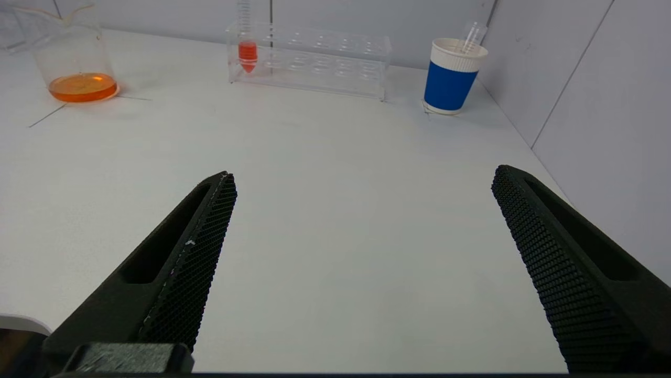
> Is the width of the blue-sleeved white paper cup at x=455, y=66 above 30 millimetres?
Yes
> How far does the camera sit from the blue-sleeved white paper cup at x=455, y=66? In mm, please. No need to be exact. Write numbers in words.
Four hundred fifty-four millimetres
